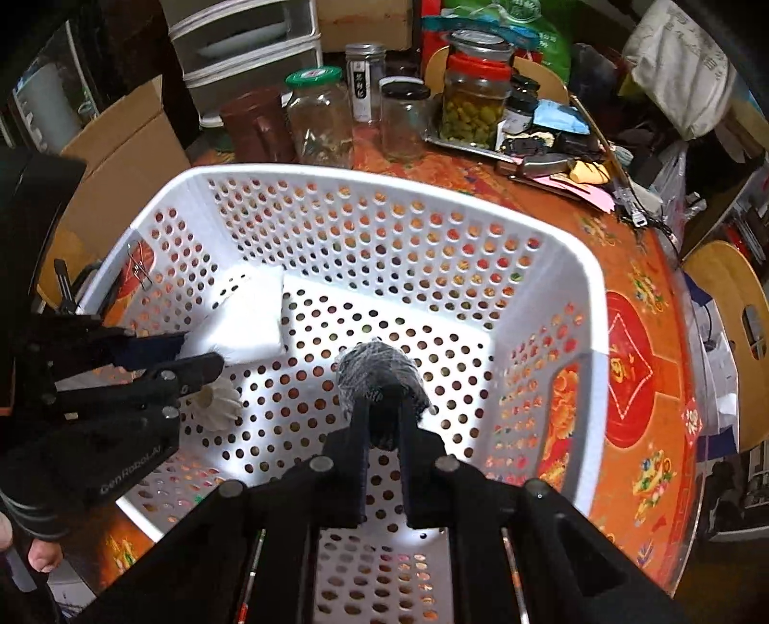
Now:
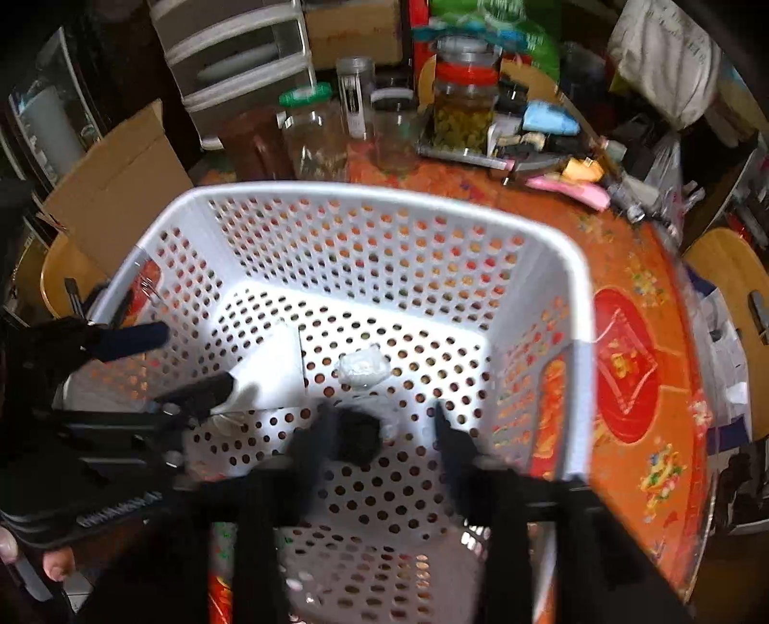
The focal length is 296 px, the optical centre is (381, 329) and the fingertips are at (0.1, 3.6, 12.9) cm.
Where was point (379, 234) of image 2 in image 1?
[390, 225]
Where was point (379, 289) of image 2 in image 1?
[384, 281]
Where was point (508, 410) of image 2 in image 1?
[511, 411]
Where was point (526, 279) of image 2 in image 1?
[538, 281]
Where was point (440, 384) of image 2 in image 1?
[442, 382]
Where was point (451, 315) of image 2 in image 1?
[455, 312]
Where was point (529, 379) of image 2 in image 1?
[537, 383]
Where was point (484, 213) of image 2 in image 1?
[499, 211]
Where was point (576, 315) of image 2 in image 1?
[592, 324]
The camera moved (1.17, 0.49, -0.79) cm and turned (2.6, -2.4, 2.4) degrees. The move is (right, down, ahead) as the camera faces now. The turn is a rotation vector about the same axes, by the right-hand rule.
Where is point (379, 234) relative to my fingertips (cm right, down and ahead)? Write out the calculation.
Same point in image 1: (390, 225)
Lens distortion: small
With the camera's turn undone = (390, 225) rotated by (-2.6, 2.4, -2.4) degrees = (398, 239)
Disparity in x = 398 − 379 = 19 px
Pixels from centre = 398 − 381 = 17 px
Depth = (focal length × move right − pixels from centre × move ahead) ÷ disparity = (296 × 1.17 − 17 × (-0.79)) ÷ 19 = (346.32 − (-13.43)) ÷ 19 = 359.75 ÷ 19 = 18.9 cm
Right of the camera ≈ -0.1 cm
Down from the camera ≈ -6.3 cm
From the fingertips = (right, down, depth) − fingertips = (-0.1, -6.3, 18.9) − (0.1, 3.6, 12.9) = (-0.2, -9.9, 6.0) cm
Between the fingers? no
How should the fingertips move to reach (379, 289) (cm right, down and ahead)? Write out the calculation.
Same point in image 1: (384, 281)
Lens distortion: small
With the camera's turn undone = (384, 281) rotated by (-2.6, 2.4, -2.4) degrees = (395, 294)
Disparity in x = 395 − 379 = 16 px
Pixels from centre = 395 − 381 = 14 px
Depth = (focal length × move right − pixels from centre × move ahead) ÷ disparity = (296 × 1.17 − 14 × (-0.79)) ÷ 16 = (346.32 − (-11.06)) ÷ 16 = 357.38 ÷ 16 = 22.3 cm
Right of the camera = (x − centre x) × depth ÷ focal length = (379 − 381) × 22.3 ÷ 296 = -0.2 cm
Down from the camera = (y − centre y) × depth ÷ focal length = (289 − 329) × 22.3 ÷ 296 = -3.0 cm
From the fingertips = (right, down, depth) − fingertips = (-0.2, -3.0, 22.3) − (0.1, 3.6, 12.9) = (-0.3, -6.6, 9.4) cm
Between the fingers? no
